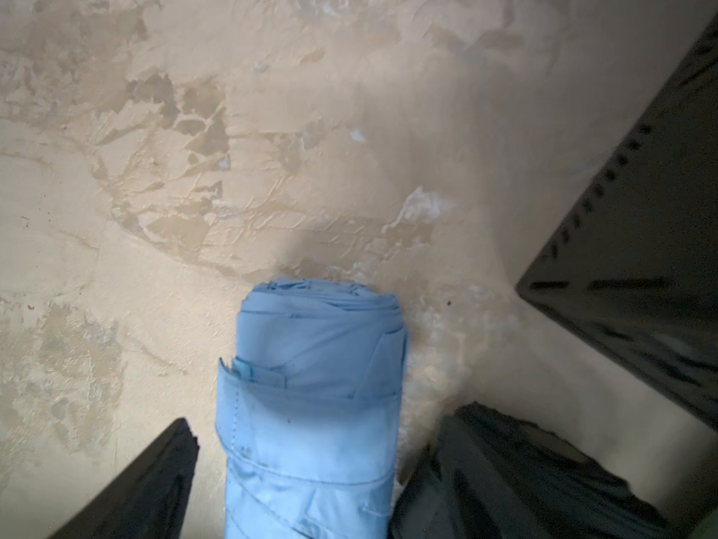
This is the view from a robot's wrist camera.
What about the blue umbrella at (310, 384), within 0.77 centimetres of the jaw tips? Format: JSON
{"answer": false}
